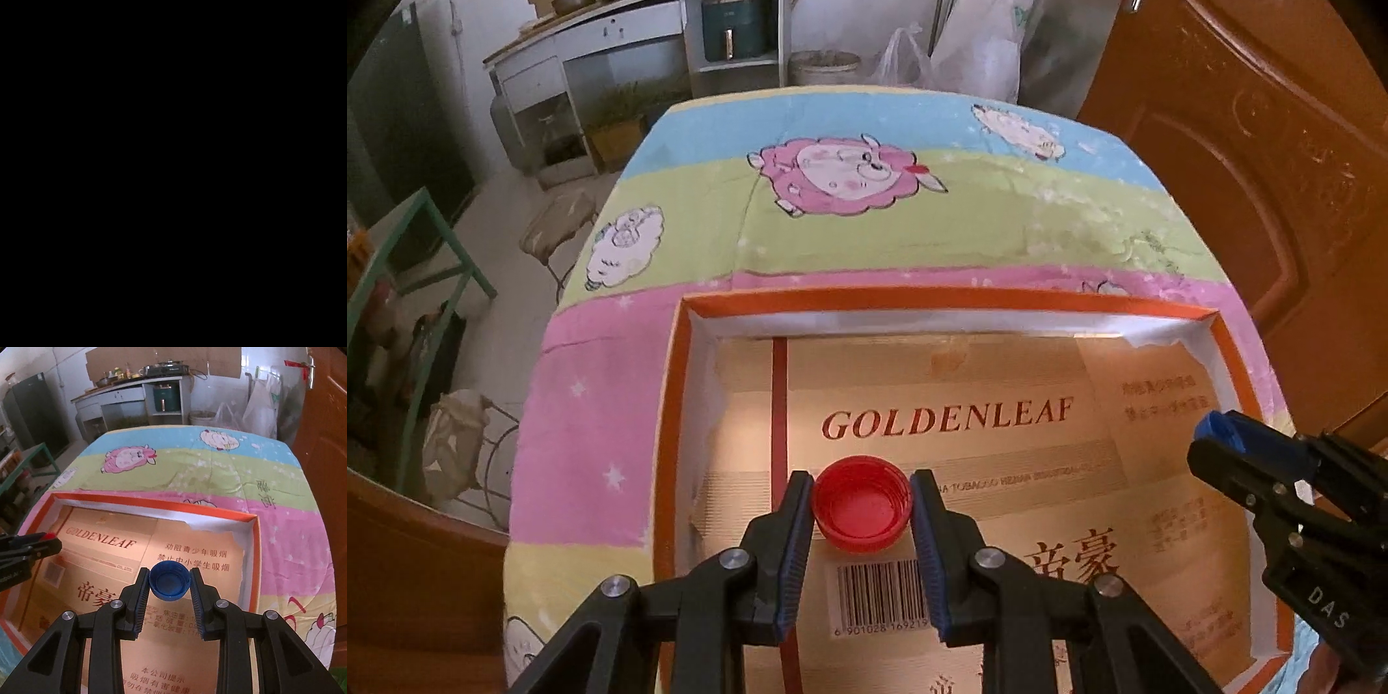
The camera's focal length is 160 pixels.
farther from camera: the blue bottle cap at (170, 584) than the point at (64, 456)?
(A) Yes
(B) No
B
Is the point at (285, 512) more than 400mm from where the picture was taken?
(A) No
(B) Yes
A
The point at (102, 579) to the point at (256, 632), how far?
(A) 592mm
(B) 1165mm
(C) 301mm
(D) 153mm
D
